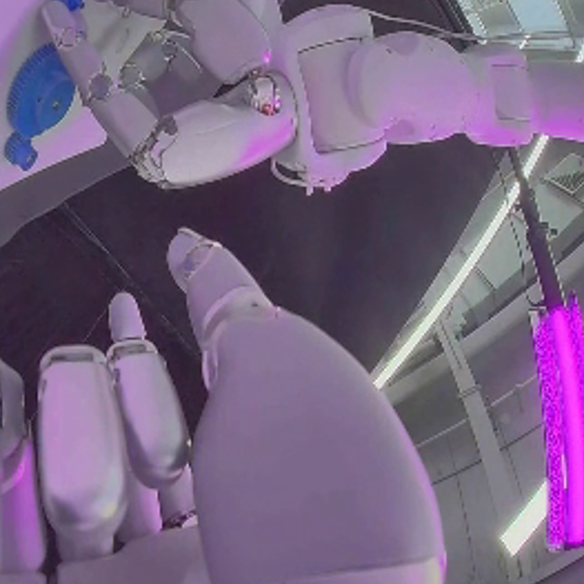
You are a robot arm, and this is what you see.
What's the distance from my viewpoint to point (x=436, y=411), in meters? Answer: 2.86 metres
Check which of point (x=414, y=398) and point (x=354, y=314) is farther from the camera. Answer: Point (x=414, y=398)
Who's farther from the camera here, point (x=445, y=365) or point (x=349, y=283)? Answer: Point (x=445, y=365)
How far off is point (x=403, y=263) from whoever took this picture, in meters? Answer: 1.13 metres
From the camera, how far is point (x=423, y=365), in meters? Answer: 2.94 metres
